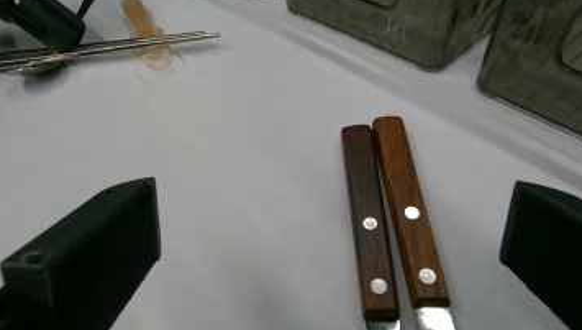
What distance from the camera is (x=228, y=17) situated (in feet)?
1.005

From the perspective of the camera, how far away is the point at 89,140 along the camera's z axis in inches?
8.73

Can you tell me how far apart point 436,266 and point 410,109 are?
9.9cm

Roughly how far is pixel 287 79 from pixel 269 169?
0.254 ft

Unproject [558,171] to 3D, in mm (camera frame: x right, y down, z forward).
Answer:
(122, 3, 160)

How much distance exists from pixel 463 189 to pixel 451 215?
1.6 cm

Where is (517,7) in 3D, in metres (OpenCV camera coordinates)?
(0.104, -0.073, 0.162)

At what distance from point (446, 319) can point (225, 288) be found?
0.084 metres

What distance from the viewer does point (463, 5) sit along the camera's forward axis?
193 millimetres

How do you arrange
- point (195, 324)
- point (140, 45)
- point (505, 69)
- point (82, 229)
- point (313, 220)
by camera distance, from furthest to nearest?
point (140, 45)
point (505, 69)
point (313, 220)
point (195, 324)
point (82, 229)

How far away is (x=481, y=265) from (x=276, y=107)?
0.448 ft

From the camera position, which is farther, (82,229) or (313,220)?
(313,220)

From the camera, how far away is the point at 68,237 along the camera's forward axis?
0.063m

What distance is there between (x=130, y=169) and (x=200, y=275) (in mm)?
83

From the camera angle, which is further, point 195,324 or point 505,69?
point 505,69

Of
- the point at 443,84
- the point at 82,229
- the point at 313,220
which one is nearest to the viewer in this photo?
the point at 82,229

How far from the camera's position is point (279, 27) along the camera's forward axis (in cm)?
28.3

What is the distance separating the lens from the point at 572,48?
8.47 inches

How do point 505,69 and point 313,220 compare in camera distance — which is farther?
point 505,69

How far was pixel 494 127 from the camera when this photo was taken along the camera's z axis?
183 mm

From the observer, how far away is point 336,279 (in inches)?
5.59

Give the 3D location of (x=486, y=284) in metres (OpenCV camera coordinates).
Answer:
(0.073, 0.045, 0.133)

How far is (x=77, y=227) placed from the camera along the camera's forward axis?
0.217ft
